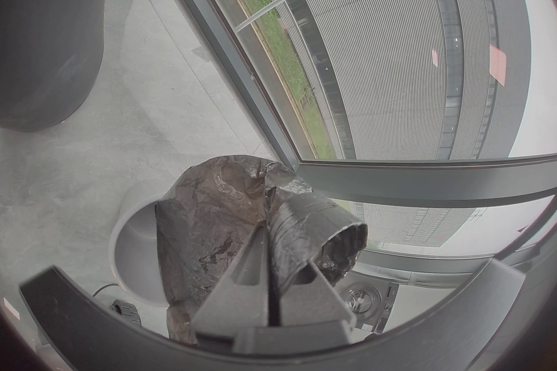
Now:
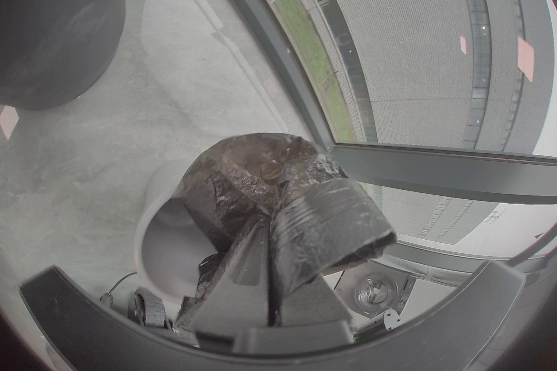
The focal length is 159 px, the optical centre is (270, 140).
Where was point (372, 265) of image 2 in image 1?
[353, 275]
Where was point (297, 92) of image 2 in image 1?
[261, 116]
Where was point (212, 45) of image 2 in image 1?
[180, 75]
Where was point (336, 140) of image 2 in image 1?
[306, 158]
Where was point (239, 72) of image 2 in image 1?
[205, 99]
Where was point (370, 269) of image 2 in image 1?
[351, 279]
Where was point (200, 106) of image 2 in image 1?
[168, 132]
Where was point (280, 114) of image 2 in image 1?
[245, 136]
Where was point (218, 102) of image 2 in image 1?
[185, 128]
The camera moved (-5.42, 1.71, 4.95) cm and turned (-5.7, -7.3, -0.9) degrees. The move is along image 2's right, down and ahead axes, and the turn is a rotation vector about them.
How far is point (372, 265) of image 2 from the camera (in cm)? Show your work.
Match in image 1: (353, 275)
Lens distortion: too large to triangulate
Estimated depth ~ 132.1 cm
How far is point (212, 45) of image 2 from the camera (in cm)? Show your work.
Match in image 1: (180, 75)
Lens distortion: too large to triangulate
Estimated depth ~ 37.5 cm
